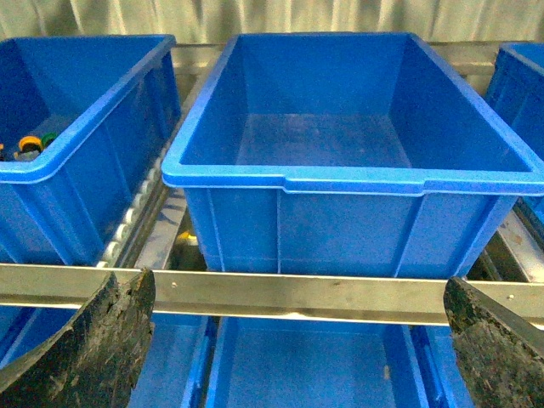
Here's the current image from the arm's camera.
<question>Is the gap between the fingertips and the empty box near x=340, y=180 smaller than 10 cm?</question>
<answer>Nope</answer>
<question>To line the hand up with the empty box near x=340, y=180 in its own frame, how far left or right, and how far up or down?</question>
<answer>Right 5.1 cm and down 5.7 cm</answer>
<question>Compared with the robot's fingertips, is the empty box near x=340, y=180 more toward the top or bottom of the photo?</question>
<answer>Top</answer>
